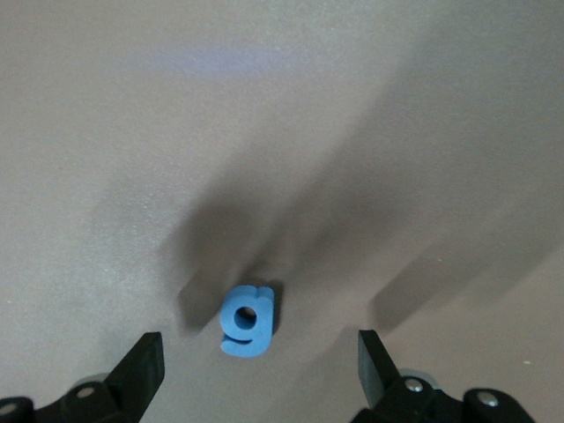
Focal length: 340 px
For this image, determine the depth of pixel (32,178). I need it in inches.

6 inches

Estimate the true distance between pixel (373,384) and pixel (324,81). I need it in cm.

11 centimetres

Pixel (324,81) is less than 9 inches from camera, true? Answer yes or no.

Yes

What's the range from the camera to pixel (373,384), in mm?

125 millimetres

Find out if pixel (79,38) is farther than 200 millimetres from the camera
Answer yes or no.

No

